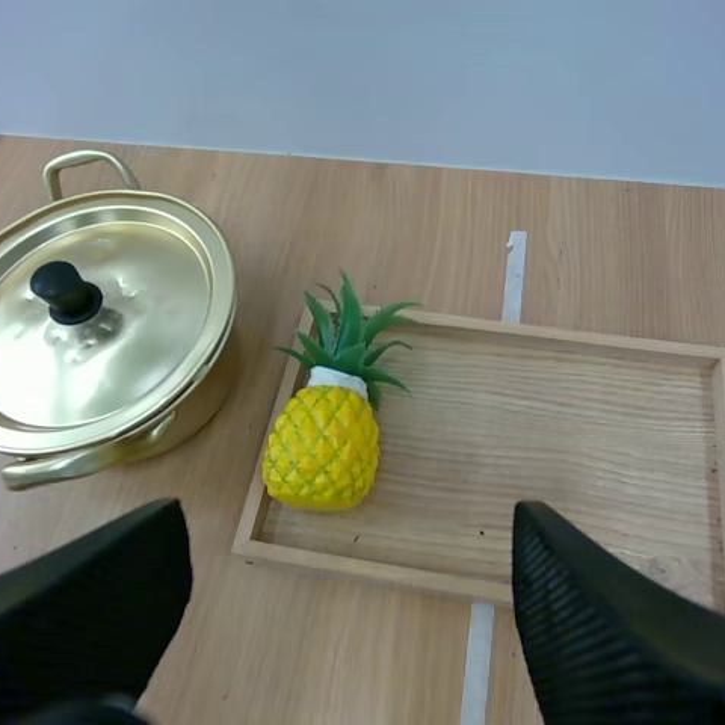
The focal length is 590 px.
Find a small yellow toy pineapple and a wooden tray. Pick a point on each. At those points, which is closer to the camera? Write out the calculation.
Small yellow toy pineapple: at (322, 449), depth ≈ 28.0 cm
Wooden tray: at (609, 438), depth ≈ 33.6 cm
Compare the depths: 28.0 < 33.6
Closer to the camera: small yellow toy pineapple
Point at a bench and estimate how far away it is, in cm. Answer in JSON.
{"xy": [609, 257], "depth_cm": 40.5}
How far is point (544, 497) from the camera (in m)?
0.32
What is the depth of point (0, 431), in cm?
28.6
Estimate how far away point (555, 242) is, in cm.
41.3
